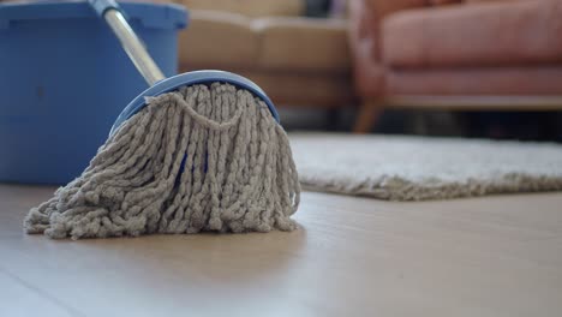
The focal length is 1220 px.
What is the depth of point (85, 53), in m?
1.596
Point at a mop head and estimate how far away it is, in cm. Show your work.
Pixel: (183, 172)
Opposite edges: (29, 213), (288, 145)
Size in the image = √((288 − 29)² + (213 − 145)²) = 268 px
Real size ≈ 29.0 cm
Distance = focal length × real size / size in the image = 1220 × 29.0 / 268 = 132.0 cm
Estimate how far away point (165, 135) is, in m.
1.332
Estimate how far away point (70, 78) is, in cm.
160.2
